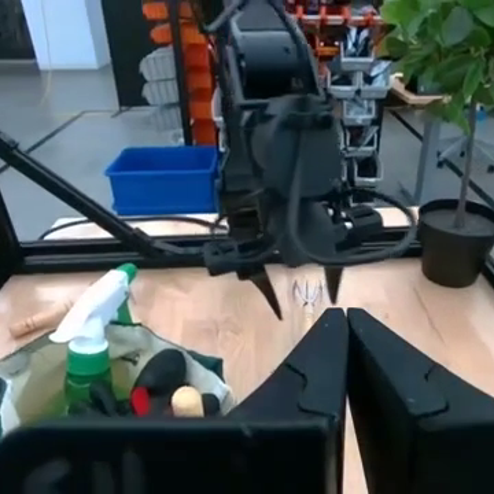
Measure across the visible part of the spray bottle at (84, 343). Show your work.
True size ≈ 10.1 cm
Edges: (67, 406), (104, 275)
Apparent size = √((104 − 67)² + (406 − 275)²) = 136 px
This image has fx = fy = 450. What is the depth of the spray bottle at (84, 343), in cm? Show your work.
Depth = focal length × true size / apparent size = 450 × 10.1 / 136 = 33.4 cm
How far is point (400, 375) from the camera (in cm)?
6.9
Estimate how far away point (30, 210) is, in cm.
261.4
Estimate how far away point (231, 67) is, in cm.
38.3
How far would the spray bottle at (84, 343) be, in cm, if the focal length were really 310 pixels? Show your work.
Depth = focal length × true size / apparent size = 310 × 10.1 / 136 = 23.0 cm
